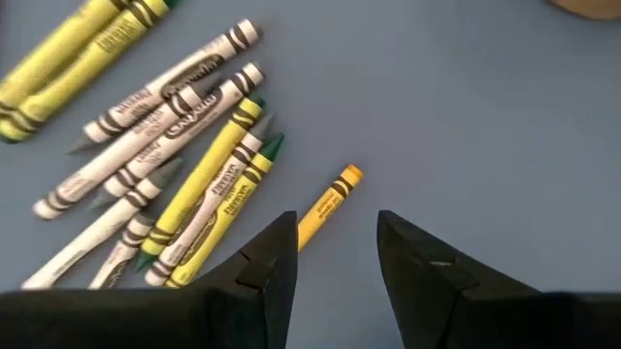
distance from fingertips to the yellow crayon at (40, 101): 12.2 cm
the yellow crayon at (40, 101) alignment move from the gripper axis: Left 11.3 cm and up 3.9 cm
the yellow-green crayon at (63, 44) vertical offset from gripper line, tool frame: Up 6.0 cm
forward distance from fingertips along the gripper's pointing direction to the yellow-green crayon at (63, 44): 3.1 cm
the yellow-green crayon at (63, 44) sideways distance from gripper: Left 10.3 cm
